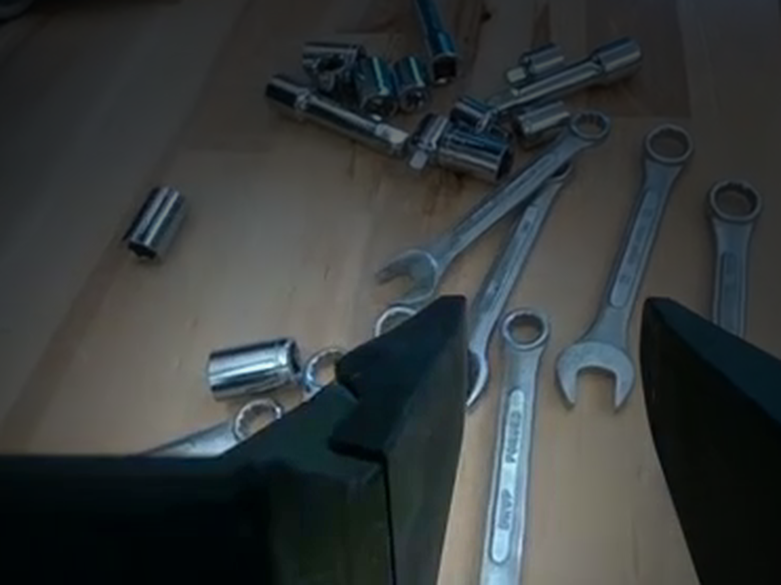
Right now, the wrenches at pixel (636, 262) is 140 mm from the gripper tips.
